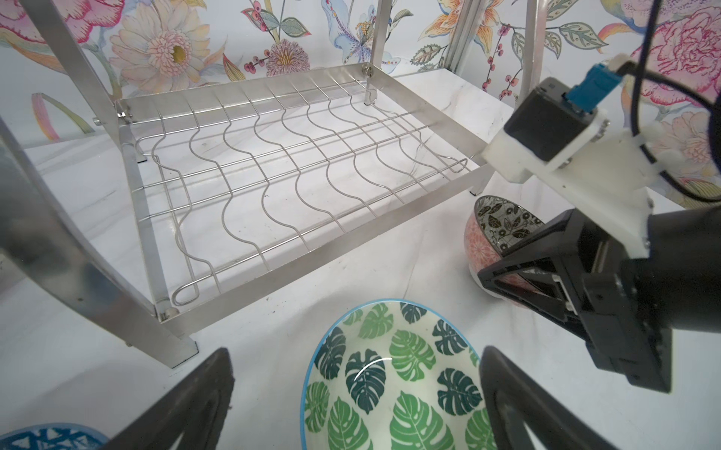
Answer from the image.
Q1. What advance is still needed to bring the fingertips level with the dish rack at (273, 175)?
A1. 26.2cm

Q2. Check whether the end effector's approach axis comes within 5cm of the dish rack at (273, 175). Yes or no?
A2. no

